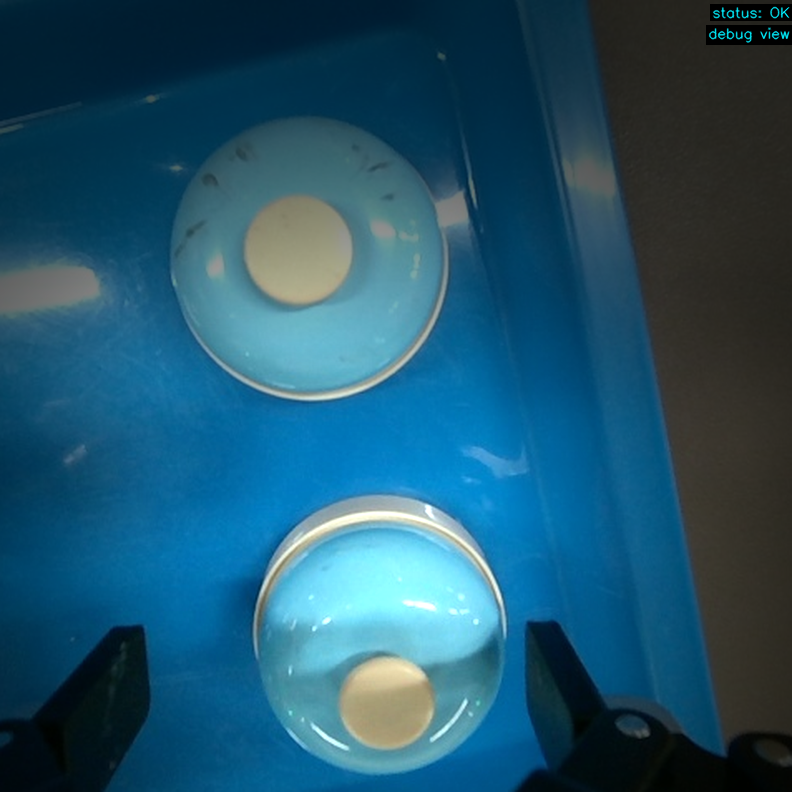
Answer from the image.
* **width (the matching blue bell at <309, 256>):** 2.3 in
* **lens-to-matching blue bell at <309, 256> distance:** 4.8 in
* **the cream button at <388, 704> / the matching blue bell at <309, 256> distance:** 3.7 in
